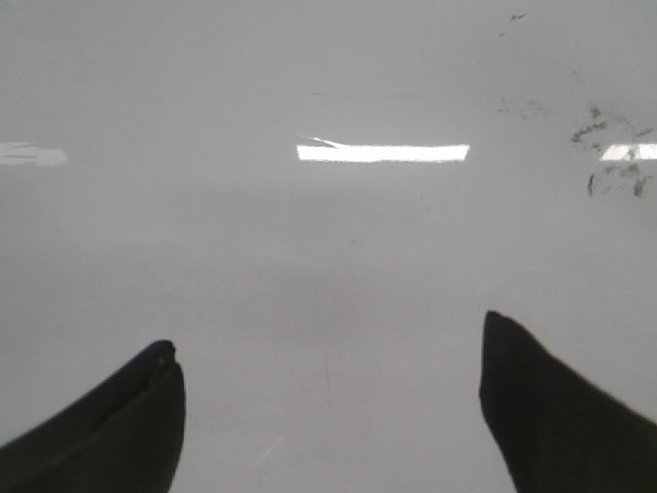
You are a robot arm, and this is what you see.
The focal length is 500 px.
(1) Let me know the depth of the point at (538,22). Measure in cm. Round it. Leave out the unit.
Solution: 32
(2) Not the pixel distance, the real one: how far is the point at (628,448) from the point at (146,190)? Measure in cm. Round it. Leave out the unit.
Solution: 33
(3) I want to know how far the point at (382,393) is from the camera. Measure in cm. Round it. Leave out the unit.
Solution: 36
(4) Give the 3D distance separating the point at (597,52) and the point at (453,107). Measure in cm. Round it. Leave out the unit.
Solution: 10
(5) Check whether the distance from the camera to the point at (453,107) is below 15 cm. True or false?
Solution: false
